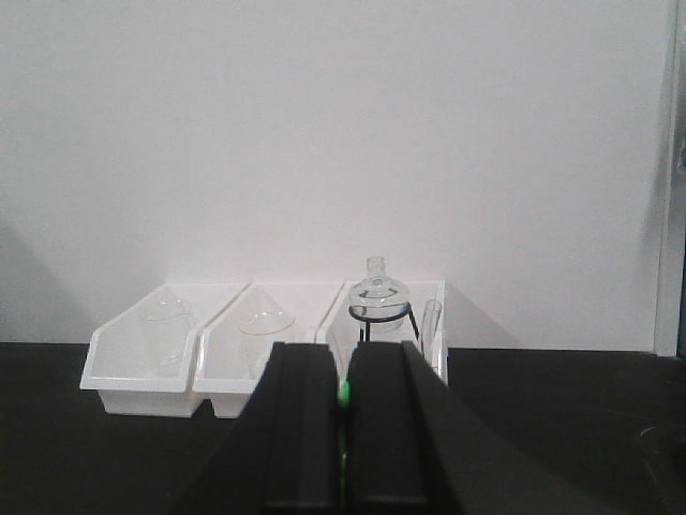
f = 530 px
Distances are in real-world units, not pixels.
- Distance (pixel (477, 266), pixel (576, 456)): 29.0 centimeters
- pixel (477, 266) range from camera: 78.3 centimeters
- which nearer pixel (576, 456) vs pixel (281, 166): Pixel (576, 456)
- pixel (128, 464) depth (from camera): 62.7 centimeters
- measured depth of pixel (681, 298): 72.3 centimeters
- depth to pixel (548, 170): 72.5 centimeters
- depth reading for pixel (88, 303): 94.1 centimeters
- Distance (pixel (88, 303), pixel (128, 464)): 40.0 centimeters
